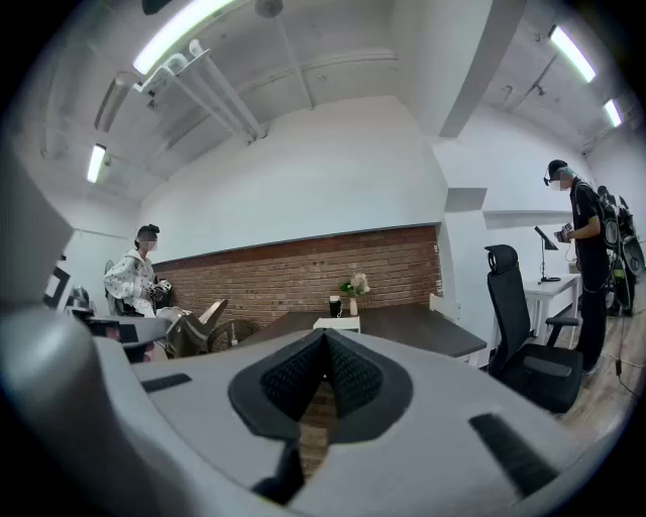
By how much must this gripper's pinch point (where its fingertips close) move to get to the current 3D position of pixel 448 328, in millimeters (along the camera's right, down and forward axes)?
(648, 337, 508)

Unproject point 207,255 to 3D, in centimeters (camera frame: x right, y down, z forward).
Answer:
(-154.4, 3.2, 170.8)

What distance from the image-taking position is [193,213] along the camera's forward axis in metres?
1.68

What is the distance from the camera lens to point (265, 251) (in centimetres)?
151.8

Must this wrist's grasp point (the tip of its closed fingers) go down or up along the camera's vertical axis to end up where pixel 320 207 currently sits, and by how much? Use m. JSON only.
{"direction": "up", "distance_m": 0.454}

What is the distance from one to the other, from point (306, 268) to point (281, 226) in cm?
45.0

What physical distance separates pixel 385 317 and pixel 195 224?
93.94 inches

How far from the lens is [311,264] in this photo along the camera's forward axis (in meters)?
1.41

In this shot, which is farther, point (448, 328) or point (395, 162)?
point (395, 162)

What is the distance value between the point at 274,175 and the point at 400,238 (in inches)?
54.48

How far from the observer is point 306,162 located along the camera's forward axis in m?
1.37

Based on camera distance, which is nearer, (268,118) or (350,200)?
(350,200)

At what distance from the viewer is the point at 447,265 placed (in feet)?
3.44

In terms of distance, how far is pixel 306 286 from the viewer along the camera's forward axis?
4.575 ft

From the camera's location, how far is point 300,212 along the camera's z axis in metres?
1.33

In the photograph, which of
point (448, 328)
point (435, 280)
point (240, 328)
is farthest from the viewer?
point (240, 328)

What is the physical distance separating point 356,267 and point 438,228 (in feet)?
2.64

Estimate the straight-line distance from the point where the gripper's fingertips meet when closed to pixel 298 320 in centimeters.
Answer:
113.3

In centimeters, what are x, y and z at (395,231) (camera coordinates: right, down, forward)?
(62.3, -19.5, 127.7)

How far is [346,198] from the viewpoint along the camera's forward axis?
124.8 centimetres

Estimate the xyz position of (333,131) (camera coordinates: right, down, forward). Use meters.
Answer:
(0.089, -1.279, 1.347)

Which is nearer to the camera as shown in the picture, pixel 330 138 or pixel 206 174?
pixel 330 138

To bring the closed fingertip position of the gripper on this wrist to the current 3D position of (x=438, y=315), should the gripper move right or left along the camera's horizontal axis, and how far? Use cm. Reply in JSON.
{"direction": "right", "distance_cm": 74.1}

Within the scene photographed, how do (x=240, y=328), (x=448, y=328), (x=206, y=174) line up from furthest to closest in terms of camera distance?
(x=206, y=174), (x=240, y=328), (x=448, y=328)

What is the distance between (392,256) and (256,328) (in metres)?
1.51

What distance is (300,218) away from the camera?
52.02 inches

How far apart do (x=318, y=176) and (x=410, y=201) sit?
842 mm
